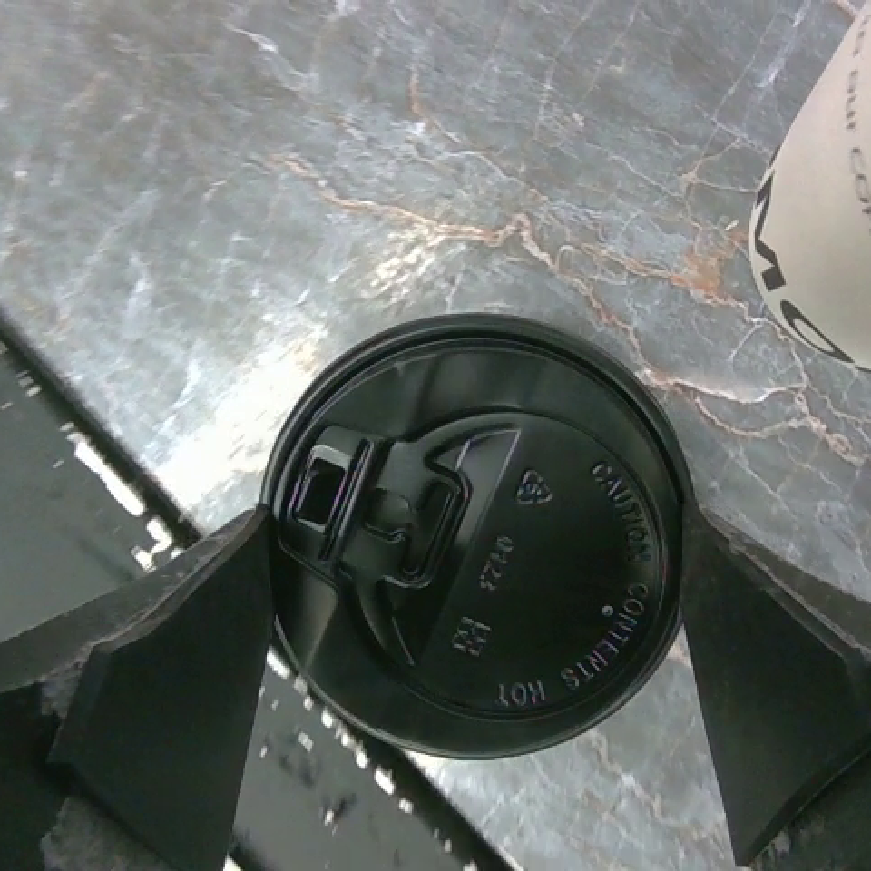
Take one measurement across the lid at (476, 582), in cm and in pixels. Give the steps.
Real size ≈ 8.5 cm
Endpoints: (476, 316), (476, 755)
Size in the image = 755 - 316 = 439 px
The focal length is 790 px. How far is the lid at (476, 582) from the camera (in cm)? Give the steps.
Depth = focal length * real size / size in the image = 790 * 8.5 / 439 = 15.3 cm
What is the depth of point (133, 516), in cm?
20.2
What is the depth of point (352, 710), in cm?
15.2
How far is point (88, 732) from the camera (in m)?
0.075
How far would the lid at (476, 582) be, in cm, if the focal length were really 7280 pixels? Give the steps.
Depth = focal length * real size / size in the image = 7280 * 8.5 / 439 = 141.0 cm
